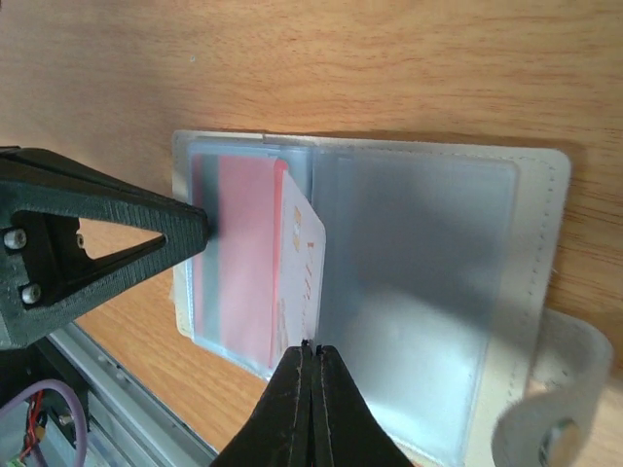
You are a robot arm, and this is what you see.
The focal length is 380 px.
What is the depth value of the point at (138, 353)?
It's roughly 0.249 m from the lens.

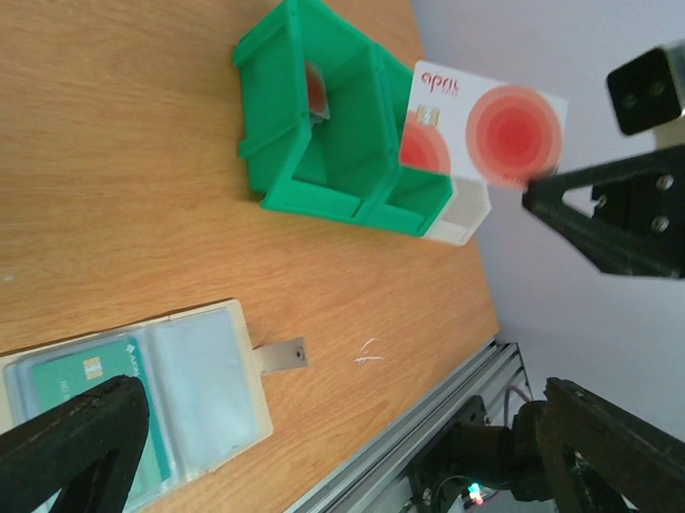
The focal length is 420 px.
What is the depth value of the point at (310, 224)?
It's roughly 0.401 m from the lens.

